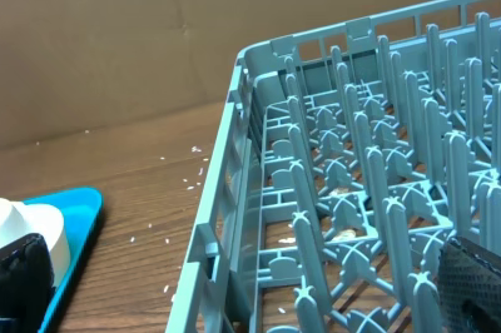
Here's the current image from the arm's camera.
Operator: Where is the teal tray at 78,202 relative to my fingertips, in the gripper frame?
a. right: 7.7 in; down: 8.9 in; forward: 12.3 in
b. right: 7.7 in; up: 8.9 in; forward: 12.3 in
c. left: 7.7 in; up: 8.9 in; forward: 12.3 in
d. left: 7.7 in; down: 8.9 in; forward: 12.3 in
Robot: d. left: 7.7 in; down: 8.9 in; forward: 12.3 in
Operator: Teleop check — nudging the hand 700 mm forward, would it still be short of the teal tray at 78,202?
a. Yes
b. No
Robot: b. No
